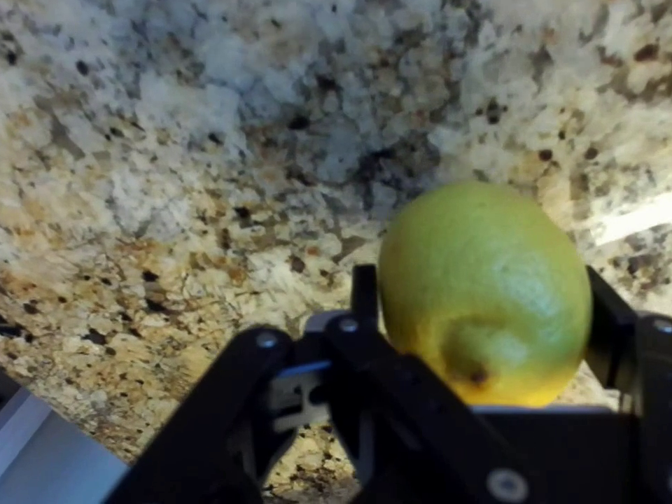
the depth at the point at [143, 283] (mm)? 241mm
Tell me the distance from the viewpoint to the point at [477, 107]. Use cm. 16.4cm
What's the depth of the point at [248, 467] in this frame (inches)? 4.1in
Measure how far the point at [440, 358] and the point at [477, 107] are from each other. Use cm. 8.3cm
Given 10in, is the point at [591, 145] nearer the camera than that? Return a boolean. true
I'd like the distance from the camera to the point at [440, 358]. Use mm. 134mm
